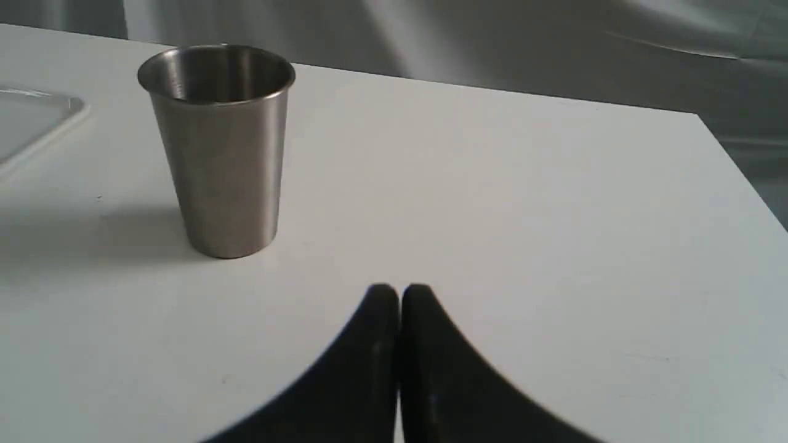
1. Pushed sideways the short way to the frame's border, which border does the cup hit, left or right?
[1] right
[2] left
2
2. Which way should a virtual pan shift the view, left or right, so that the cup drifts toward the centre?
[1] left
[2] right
1
